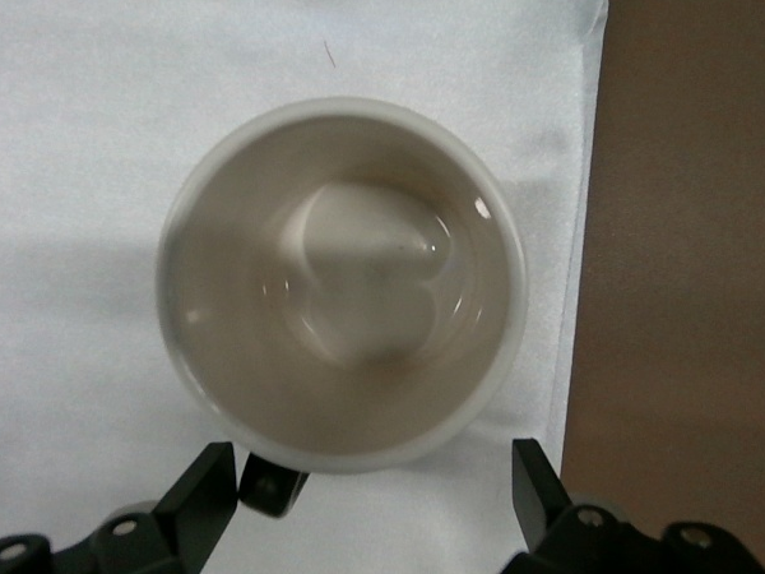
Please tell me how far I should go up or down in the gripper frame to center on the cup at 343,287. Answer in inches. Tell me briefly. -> Move 1.9 inches up.
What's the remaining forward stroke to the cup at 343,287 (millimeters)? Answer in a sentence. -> The remaining forward travel before the fingers are even with the cup at 343,287 is 39 millimeters.
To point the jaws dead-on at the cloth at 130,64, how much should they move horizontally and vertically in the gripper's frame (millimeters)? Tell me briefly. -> Go 106 millimeters left and 141 millimeters up.
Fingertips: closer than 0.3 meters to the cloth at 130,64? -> yes
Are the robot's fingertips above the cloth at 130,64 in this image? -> No.
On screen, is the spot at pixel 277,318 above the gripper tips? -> Yes.
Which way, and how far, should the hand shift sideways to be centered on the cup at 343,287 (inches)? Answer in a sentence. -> With respect to the gripper tips, the lateral displacement of the cup at 343,287 is 0.6 inches left.
